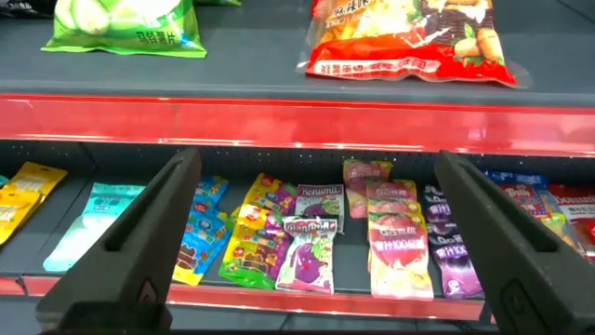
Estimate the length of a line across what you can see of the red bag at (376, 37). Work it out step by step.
Physical size ≈ 15.9 cm
Endpoints: (310, 35), (499, 43)
Size in the image = √((499 - 310)² + (43 - 35)²) = 189 px
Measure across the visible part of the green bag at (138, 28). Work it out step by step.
Physical size ≈ 14.3 cm
Endpoints: (54, 28), (197, 28)
Size in the image = 197 - 54 = 143 px
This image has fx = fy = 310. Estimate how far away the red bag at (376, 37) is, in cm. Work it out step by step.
Distance = focal length × physical size / size in the image = 310 × 15.9 / 189 = 26.1 cm
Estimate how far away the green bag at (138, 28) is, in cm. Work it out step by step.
Distance = focal length × physical size / size in the image = 310 × 14.3 / 143 = 31.0 cm
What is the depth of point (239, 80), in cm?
27.0
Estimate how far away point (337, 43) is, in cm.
26.9
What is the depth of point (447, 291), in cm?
55.1
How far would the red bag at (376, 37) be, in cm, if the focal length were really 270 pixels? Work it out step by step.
Distance = focal length × physical size / size in the image = 270 × 15.9 / 189 = 22.7 cm
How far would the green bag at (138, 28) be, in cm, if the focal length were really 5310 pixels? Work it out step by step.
Distance = focal length × physical size / size in the image = 5310 × 14.3 / 143 = 531.0 cm
